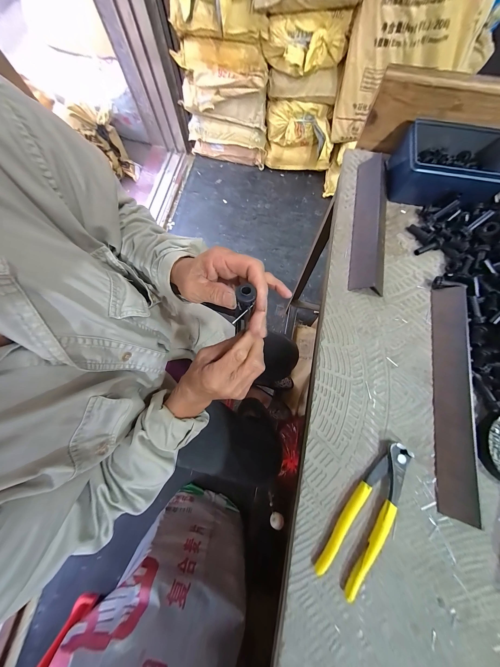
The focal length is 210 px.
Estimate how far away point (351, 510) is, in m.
0.23
